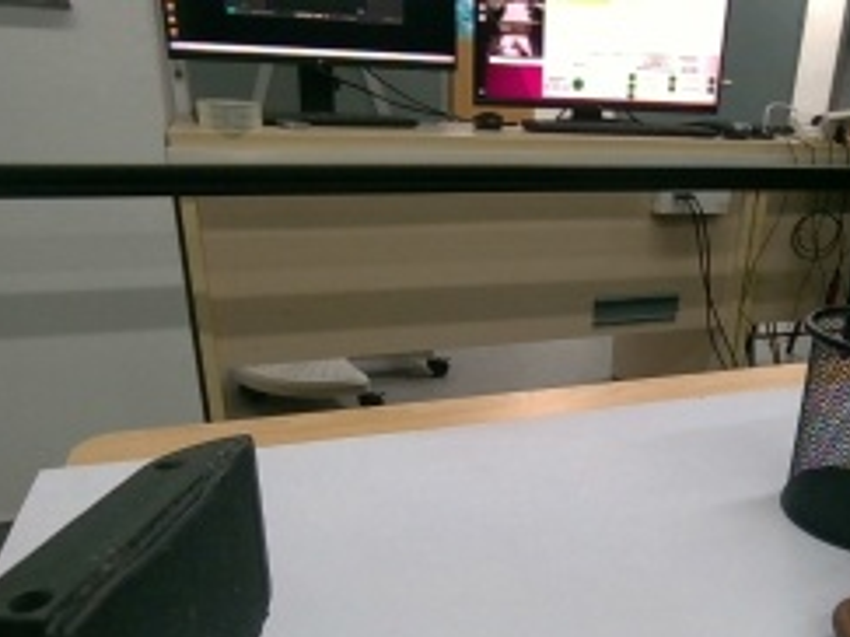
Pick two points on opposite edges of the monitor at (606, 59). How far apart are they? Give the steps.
Actual size: about 60.1 cm
Opposite edges: (473, 59), (722, 59)
Apparent size = 722 - 473 = 249 px
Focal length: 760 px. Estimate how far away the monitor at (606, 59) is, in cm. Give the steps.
Distance from the camera = focal length * actual size / apparent size = 760 * 60.1 / 249 = 183.4 cm
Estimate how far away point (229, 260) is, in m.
1.37
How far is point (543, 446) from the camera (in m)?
0.46
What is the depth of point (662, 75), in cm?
180.3
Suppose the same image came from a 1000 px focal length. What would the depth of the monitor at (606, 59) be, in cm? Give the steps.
Distance from the camera = focal length * actual size / apparent size = 1000 * 60.1 / 249 = 241.4 cm
